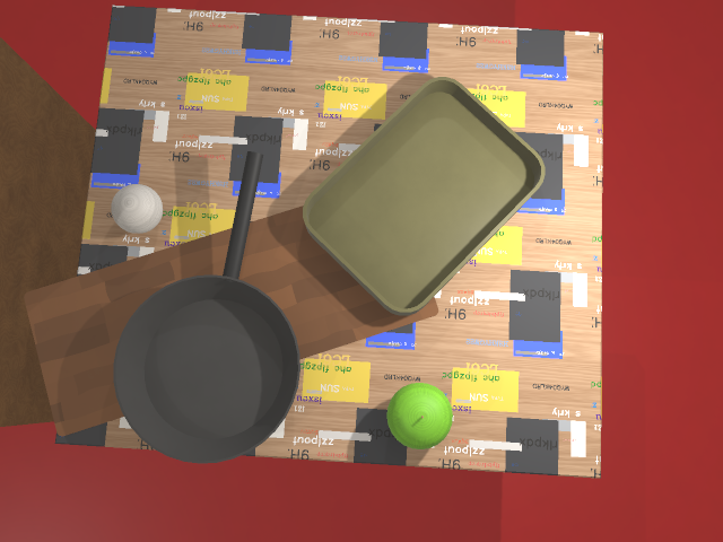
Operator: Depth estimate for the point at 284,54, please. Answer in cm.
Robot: 102.2 centimetres or so.
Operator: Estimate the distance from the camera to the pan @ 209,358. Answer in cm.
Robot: 94.5 centimetres.
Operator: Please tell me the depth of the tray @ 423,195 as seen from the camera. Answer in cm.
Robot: About 98.3 centimetres from the camera.
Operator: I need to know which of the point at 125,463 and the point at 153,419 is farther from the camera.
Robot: My answer is the point at 125,463.
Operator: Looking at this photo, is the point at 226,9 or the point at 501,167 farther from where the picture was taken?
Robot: The more distant is the point at 226,9.
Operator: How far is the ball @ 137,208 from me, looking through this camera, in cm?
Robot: The depth is 91.8 centimetres.
